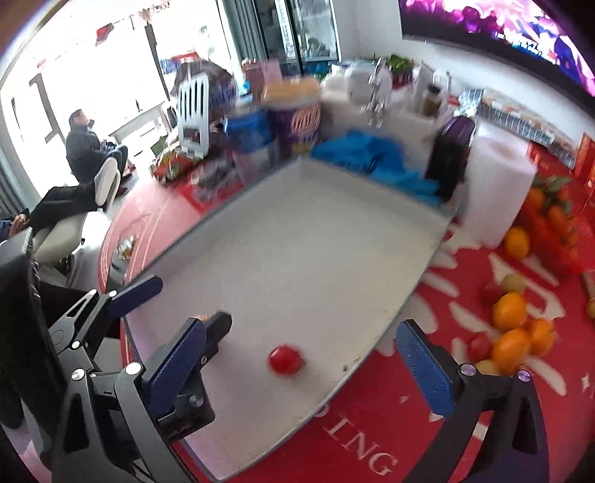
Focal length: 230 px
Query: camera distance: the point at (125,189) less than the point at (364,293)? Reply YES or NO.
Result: NO
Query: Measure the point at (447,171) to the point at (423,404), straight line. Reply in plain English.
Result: The distance of the point at (447,171) from the point at (423,404) is about 23.9 cm.
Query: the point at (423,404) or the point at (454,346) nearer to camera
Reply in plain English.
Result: Weighing the point at (423,404) against the point at (454,346) for camera distance, the nearer is the point at (423,404).
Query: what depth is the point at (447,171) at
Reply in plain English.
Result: Relative to the camera, the point at (447,171) sits at a depth of 21.4 cm.
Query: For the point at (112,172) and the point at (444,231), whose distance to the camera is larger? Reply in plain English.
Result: Given the point at (112,172) and the point at (444,231), the farther one from the lens is the point at (112,172).
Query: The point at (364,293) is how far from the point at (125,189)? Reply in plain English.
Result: A string stretched from the point at (125,189) to the point at (364,293) would measure 224.6 cm.
